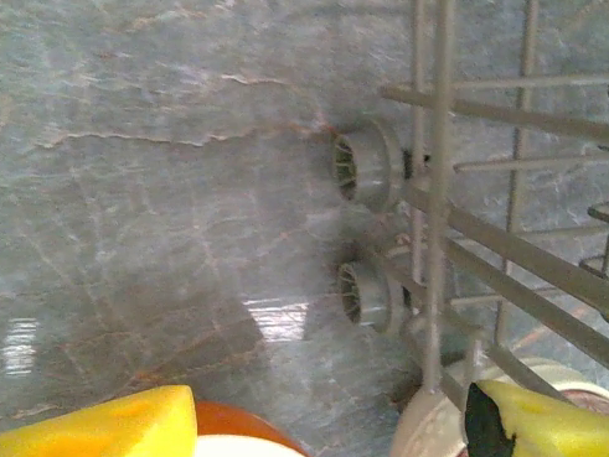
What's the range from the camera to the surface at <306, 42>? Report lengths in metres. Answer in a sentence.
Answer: From the lens, the surface at <306, 42> is about 0.179 m away.
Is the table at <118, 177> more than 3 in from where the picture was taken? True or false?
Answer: True.
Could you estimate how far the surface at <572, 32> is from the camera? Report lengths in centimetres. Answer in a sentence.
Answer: The distance from the camera to the surface at <572, 32> is 21.2 cm.
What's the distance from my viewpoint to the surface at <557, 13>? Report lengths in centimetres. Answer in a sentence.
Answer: The surface at <557, 13> appears at a camera distance of 20.7 cm.
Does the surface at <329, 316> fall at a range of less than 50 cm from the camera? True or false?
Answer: True.
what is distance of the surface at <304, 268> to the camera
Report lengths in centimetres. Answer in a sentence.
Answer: In camera coordinates, the surface at <304, 268> has a depth of 20.9 cm.
